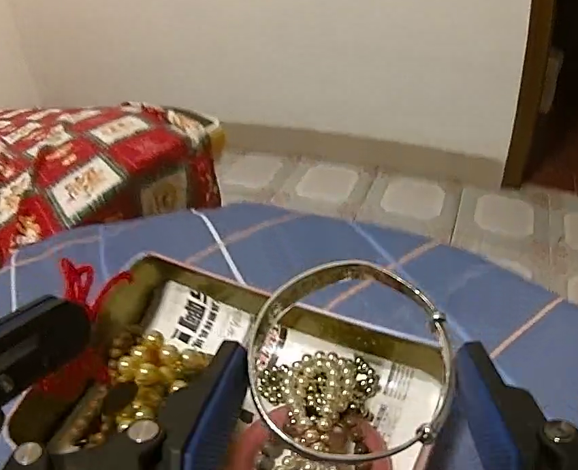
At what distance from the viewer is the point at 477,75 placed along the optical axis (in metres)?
1.06

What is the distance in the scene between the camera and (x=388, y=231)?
0.29 metres

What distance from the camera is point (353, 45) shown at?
1.16 metres

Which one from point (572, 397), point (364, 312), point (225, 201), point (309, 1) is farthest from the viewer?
point (225, 201)

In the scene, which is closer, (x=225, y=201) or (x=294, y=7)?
(x=294, y=7)

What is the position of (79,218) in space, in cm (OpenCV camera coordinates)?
(-21.4, -1.8, 38.7)

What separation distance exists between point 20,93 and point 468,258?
2.47m

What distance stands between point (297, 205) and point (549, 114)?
129.6 centimetres

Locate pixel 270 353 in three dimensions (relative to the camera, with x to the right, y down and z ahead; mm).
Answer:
(-11, 67, 232)

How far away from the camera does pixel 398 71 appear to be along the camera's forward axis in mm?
1162

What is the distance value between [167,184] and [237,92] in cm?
106.5

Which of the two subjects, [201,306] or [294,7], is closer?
[201,306]

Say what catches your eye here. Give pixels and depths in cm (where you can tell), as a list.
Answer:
- open tin (414, 467)
- blue checked tablecloth (530, 324): 21.1 cm
- thin silver bangle (352, 365)

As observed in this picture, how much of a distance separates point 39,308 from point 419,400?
17.8cm

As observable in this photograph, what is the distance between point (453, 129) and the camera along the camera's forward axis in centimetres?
121.3

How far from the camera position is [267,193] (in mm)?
1400

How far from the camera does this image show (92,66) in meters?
1.65

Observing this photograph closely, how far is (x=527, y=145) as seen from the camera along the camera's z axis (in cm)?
113.0
